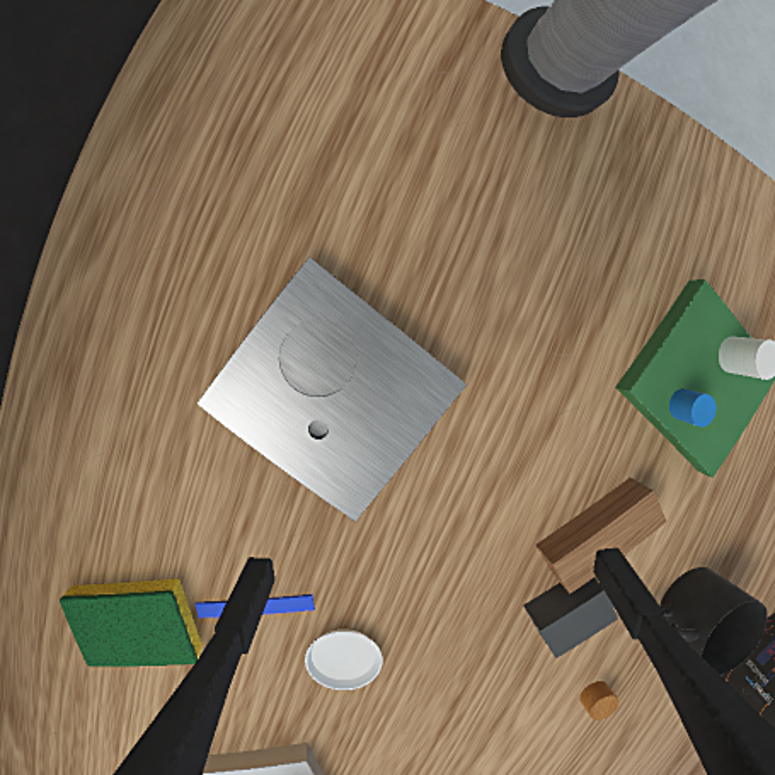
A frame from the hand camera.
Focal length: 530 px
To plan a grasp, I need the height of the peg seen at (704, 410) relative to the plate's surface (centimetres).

2.9 centimetres

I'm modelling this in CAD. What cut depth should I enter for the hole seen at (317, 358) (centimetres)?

0.4 centimetres

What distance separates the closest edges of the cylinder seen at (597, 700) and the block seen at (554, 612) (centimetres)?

9.4 centimetres

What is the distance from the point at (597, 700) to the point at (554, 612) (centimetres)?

12.9 centimetres

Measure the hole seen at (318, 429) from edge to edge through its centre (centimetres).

1.3 centimetres

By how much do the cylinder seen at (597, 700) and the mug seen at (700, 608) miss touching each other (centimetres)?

7.2 centimetres

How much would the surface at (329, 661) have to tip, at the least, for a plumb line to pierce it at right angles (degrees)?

0°

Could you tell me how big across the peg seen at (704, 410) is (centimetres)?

2.4 centimetres

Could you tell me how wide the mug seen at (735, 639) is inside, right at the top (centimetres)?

7.3 centimetres

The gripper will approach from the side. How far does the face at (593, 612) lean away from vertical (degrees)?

90°

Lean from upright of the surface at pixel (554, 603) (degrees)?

0°

